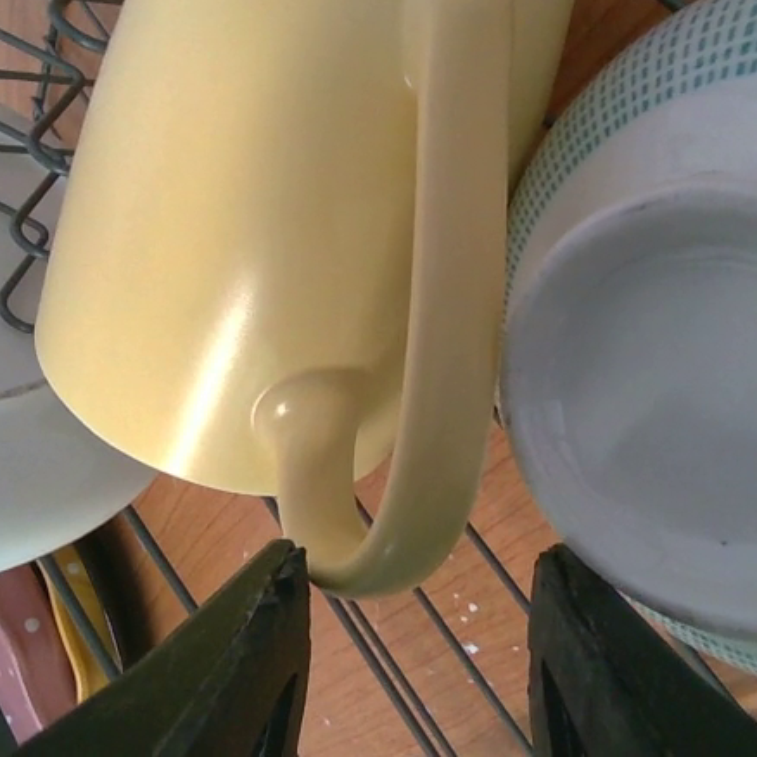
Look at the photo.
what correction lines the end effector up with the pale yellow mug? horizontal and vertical 0.02 meters left; 0.03 meters up
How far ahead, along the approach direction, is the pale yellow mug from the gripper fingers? ~0.03 meters
